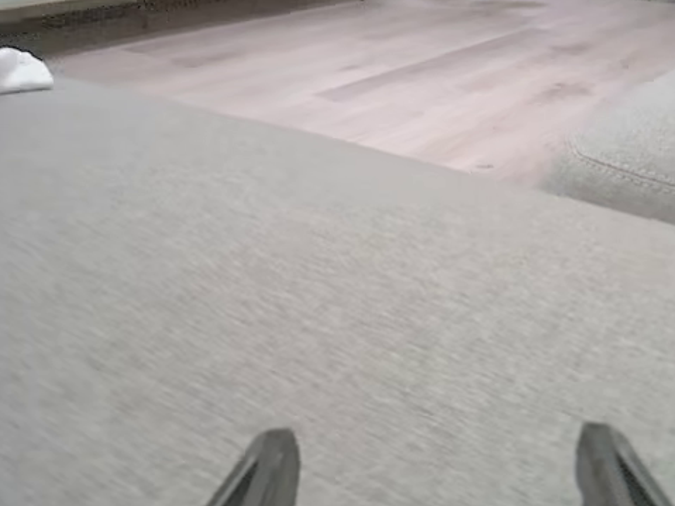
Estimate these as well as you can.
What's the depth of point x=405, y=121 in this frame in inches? about 65.6 in
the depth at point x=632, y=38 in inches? about 100.4 in
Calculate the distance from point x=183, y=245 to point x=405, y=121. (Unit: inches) about 58.0 in
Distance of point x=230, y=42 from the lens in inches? about 92.6 in
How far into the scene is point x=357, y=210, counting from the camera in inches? about 10.6 in
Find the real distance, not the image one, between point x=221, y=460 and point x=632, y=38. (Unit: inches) about 108.5 in
